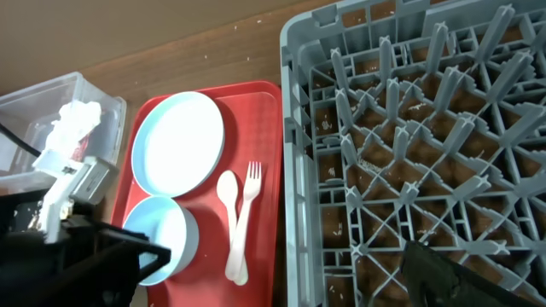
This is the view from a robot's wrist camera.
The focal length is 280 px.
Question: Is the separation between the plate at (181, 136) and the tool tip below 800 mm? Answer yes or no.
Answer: Yes.

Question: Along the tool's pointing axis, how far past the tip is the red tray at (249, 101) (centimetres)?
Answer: 36.3 cm.

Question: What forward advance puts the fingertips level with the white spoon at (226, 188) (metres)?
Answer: 0.272 m.

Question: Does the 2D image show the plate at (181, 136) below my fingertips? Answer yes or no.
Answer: No.

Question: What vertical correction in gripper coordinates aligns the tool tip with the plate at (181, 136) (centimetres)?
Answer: 9.9 cm down.

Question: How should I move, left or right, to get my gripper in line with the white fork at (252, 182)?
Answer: Left.

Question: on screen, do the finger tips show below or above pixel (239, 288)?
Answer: Above.

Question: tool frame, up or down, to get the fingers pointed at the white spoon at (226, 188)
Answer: Down.

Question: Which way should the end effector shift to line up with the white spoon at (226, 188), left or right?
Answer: Left.

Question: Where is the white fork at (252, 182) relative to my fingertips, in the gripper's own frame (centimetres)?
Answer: 2.6 cm left, 12.7 cm down, 26.4 cm forward.

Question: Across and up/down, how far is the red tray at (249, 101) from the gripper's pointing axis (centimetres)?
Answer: 3.6 cm left, 3.8 cm down.

